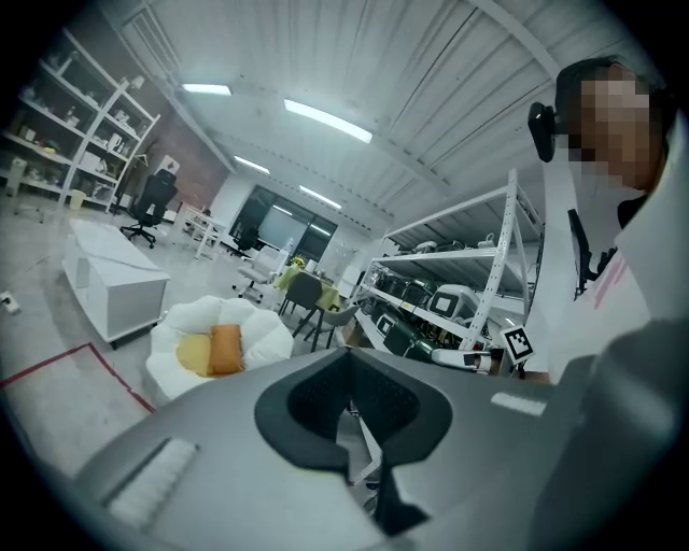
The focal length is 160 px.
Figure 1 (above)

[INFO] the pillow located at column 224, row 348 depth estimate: 0.71 m
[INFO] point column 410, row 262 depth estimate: 1.52 m
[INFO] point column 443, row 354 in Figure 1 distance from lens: 0.24 m
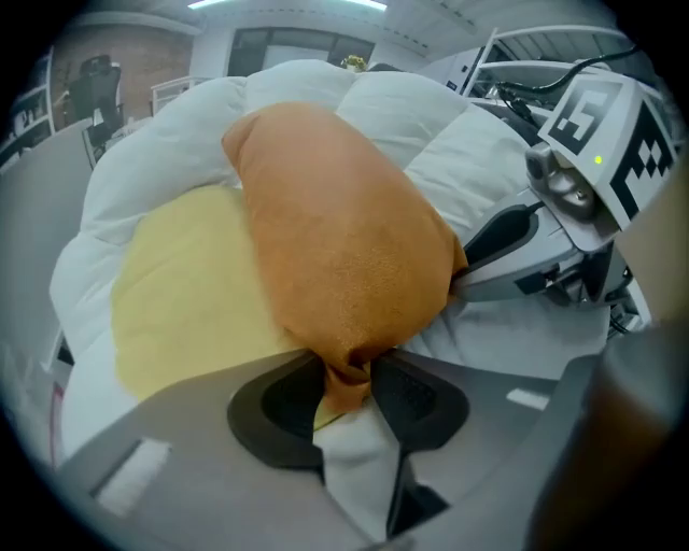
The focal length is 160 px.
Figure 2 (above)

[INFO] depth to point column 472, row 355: 0.13 m
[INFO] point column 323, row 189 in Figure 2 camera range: 0.10 m
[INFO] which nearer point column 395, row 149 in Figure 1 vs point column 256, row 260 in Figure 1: Point column 395, row 149 in Figure 1
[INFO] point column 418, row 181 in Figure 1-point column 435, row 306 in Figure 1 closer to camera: Point column 435, row 306 in Figure 1
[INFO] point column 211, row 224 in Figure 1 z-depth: 2.44 m
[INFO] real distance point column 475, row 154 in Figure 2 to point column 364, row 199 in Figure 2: 0.24 m
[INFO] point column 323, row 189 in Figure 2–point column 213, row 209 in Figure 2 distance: 0.18 m
